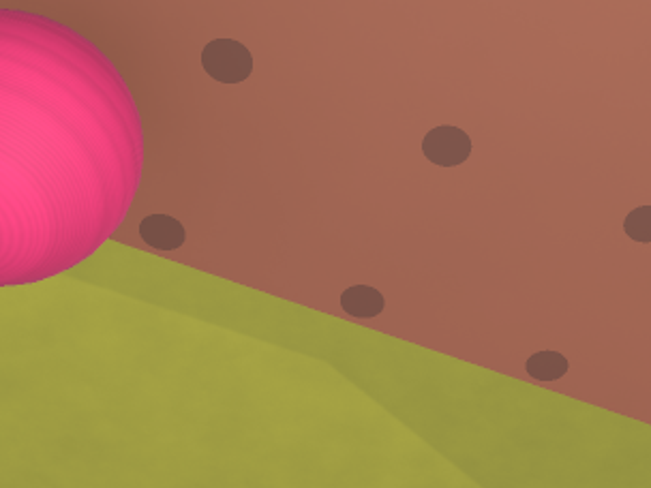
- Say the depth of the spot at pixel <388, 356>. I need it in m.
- 1.316 m.
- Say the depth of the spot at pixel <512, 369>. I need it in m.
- 0.226 m.
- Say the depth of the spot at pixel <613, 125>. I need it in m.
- 0.187 m.
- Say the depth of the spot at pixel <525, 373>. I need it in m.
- 0.226 m.
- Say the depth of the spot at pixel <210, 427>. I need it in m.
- 1.425 m.
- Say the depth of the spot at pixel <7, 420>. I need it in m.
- 1.456 m.
